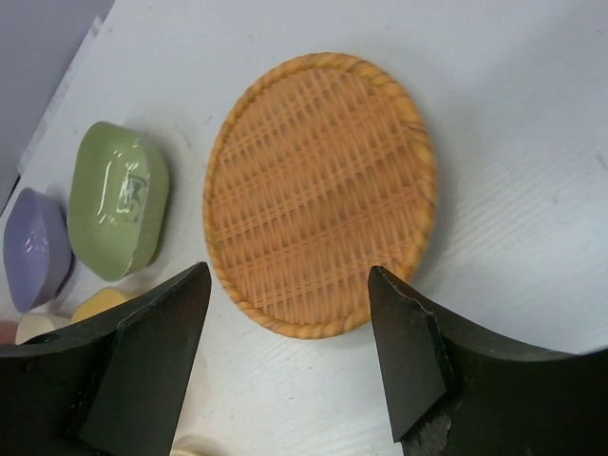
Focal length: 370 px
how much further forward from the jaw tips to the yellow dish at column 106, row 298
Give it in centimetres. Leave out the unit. 9.4
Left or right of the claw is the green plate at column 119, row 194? left
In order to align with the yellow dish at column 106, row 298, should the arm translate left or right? left
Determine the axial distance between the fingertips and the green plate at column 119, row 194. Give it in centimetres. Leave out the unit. 20.3
